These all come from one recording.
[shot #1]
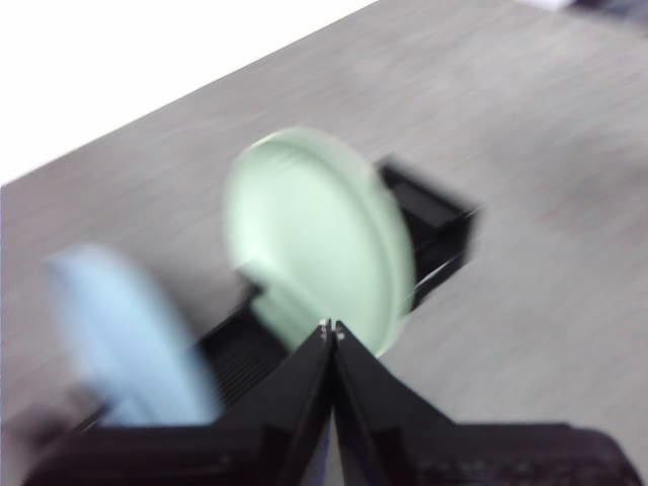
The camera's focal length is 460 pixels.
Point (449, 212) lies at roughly 435 mm from the camera.
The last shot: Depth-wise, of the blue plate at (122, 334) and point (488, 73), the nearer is the blue plate at (122, 334).
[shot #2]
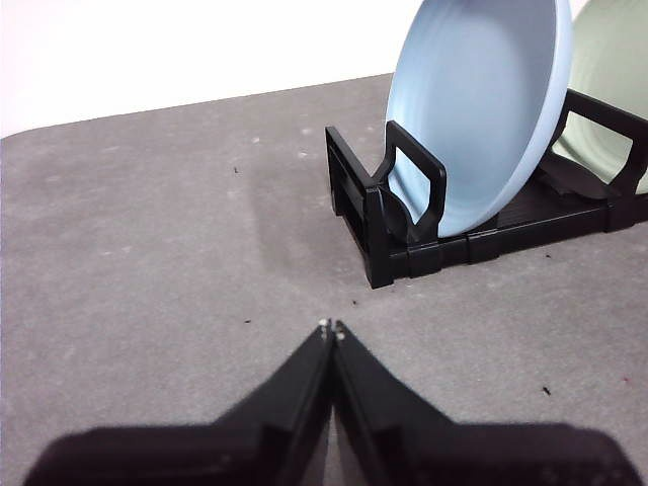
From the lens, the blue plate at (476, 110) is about 326 mm away.
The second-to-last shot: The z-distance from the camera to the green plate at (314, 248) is 401 mm.
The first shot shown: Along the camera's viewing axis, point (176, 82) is 701 mm out.
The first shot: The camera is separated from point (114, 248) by 540 mm.
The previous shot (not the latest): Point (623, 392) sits 383 mm from the camera.
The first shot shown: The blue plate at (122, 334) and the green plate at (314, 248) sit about 164 mm from each other.
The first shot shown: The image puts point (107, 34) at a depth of 602 mm.
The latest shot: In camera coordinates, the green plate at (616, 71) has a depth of 392 mm.
